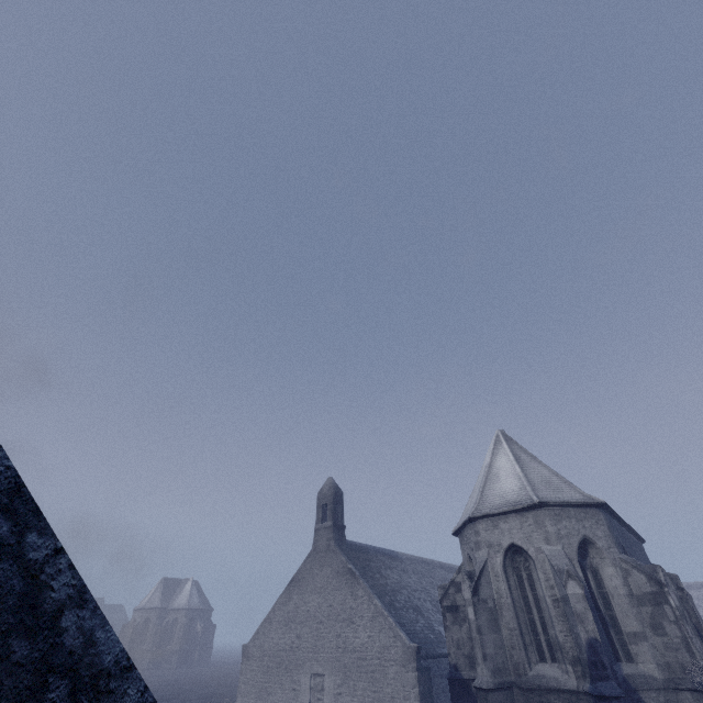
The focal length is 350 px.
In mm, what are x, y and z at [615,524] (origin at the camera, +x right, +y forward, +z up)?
(11538, 15352, -7556)

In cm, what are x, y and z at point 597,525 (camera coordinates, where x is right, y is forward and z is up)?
(951, 1362, -674)

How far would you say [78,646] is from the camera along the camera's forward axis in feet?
3.36

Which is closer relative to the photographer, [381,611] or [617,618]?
[617,618]

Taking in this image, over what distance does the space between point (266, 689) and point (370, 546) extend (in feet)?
34.2

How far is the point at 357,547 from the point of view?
25.6 metres

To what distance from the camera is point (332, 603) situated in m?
21.3

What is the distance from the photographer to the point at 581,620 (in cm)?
1083

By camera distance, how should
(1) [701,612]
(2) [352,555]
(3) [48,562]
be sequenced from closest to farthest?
(3) [48,562]
(2) [352,555]
(1) [701,612]

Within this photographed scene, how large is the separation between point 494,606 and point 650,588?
5.18 m

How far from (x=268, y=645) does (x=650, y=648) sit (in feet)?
68.9

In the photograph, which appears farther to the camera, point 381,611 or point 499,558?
point 381,611

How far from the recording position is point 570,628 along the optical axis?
11.5 metres

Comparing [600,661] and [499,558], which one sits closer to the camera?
[600,661]

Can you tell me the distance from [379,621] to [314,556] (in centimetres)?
653

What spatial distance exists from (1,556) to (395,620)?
912 inches

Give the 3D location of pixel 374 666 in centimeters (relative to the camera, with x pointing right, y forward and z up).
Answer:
(114, 1784, -1598)

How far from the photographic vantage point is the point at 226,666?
192 feet

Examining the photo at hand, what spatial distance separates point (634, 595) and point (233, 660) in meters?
88.0

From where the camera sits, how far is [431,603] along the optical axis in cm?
2358

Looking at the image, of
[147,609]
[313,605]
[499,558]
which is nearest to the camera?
[499,558]

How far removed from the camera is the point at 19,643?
92cm

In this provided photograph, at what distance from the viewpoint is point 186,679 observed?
40719 millimetres
